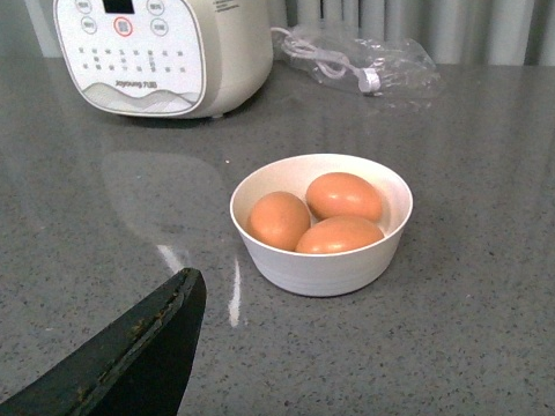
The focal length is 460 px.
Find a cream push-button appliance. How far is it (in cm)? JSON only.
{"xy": [161, 7], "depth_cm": 42.8}
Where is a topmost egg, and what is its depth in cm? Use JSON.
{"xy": [338, 194], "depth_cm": 32.6}
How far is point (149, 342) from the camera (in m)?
0.08
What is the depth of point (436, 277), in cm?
30.5
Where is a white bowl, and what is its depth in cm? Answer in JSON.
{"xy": [335, 273], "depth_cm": 26.8}
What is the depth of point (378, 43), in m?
0.62
